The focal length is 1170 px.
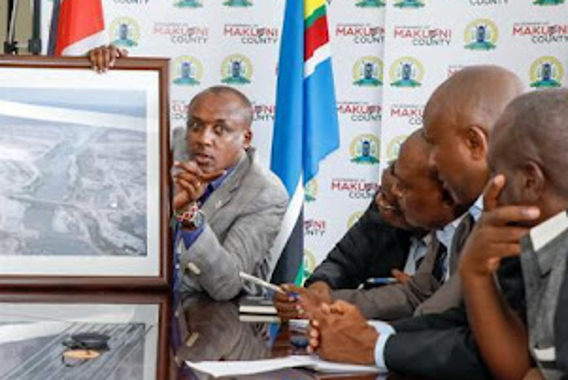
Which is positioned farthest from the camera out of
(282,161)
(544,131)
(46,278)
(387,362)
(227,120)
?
(282,161)

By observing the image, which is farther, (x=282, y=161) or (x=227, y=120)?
(x=282, y=161)

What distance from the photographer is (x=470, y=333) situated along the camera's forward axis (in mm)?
2018

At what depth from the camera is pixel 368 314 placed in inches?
111

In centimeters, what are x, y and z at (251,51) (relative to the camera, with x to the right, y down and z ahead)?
(-14, -61, 521)

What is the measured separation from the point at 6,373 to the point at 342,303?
66cm

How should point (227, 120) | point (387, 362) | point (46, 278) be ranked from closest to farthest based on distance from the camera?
1. point (387, 362)
2. point (46, 278)
3. point (227, 120)

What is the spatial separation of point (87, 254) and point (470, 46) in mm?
2483

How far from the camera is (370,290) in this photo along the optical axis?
9.77 ft

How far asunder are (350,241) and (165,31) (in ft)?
6.09

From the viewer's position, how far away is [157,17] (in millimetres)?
5074

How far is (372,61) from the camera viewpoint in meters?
5.26

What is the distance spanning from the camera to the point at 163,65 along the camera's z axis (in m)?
3.35

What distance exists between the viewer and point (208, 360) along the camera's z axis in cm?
206

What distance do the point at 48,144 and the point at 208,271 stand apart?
1.87 feet

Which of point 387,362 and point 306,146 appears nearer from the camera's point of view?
point 387,362

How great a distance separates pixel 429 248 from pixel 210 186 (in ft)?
3.66

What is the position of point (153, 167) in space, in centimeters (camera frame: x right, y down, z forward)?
(-36, -6, 327)

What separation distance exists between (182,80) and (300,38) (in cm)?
68

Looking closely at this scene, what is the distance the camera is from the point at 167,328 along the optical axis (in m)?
2.46

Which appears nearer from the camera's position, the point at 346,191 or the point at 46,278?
the point at 46,278

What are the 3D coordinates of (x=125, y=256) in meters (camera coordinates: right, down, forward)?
(-0.43, 0.18, 3.20)

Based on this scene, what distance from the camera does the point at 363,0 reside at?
17.2 feet
